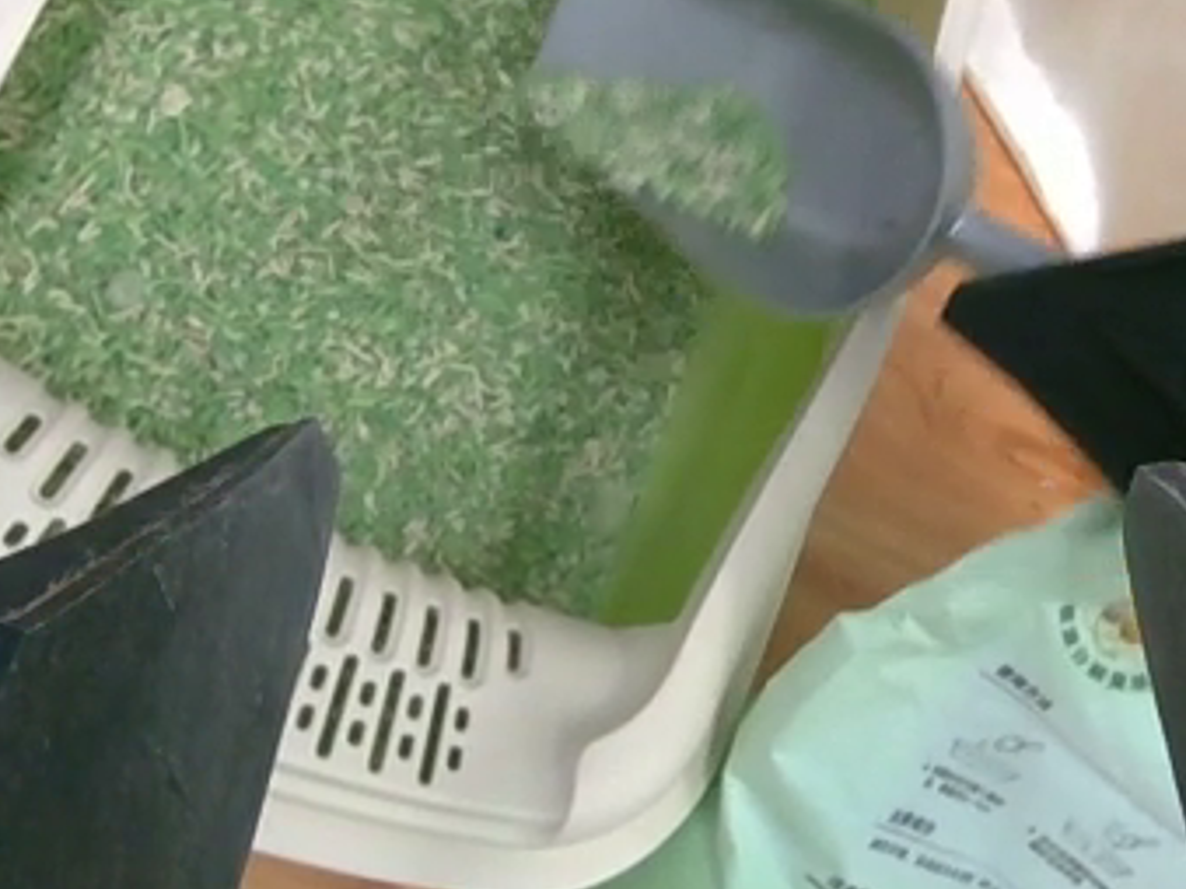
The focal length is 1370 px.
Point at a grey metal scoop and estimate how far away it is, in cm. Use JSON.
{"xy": [855, 92], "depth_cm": 35.6}
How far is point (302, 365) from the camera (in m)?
0.402
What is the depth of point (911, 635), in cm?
35.9
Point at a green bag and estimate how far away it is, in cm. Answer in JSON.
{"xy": [932, 887], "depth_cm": 38.8}
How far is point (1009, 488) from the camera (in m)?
0.594
